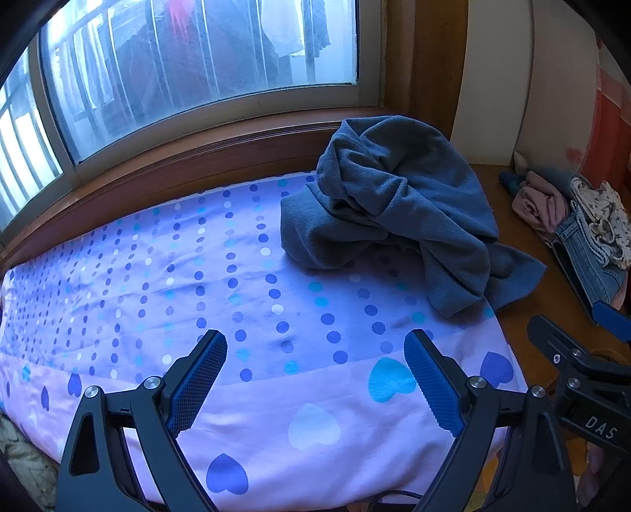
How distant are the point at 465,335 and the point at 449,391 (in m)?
0.182

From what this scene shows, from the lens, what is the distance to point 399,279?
0.255 m

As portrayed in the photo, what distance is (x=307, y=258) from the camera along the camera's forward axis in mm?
258

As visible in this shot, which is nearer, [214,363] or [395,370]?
[214,363]

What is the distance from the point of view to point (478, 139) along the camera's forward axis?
0.409m

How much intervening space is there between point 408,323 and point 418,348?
0.452ft

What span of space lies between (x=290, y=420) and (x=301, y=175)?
0.334m

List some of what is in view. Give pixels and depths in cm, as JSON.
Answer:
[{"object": "wooden sill", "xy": [197, 153], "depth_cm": 31.7}, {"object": "crumpled grey-blue garment", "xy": [402, 208], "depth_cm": 20.0}, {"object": "lilac dotted sheet", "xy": [158, 283], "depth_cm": 26.4}]

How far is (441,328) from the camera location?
0.217 metres

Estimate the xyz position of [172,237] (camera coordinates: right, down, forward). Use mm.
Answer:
(-203, -38, 308)

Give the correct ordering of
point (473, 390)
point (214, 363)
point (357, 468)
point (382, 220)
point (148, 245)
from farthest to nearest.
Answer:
point (148, 245) → point (382, 220) → point (357, 468) → point (214, 363) → point (473, 390)

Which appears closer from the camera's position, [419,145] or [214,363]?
[214,363]

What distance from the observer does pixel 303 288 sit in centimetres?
25.4

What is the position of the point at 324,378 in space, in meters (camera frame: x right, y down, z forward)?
(0.010, 0.101, 0.196)

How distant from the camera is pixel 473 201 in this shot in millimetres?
219

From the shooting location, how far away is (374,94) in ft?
1.266

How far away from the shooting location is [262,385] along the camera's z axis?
7.63 inches

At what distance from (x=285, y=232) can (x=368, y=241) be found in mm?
92
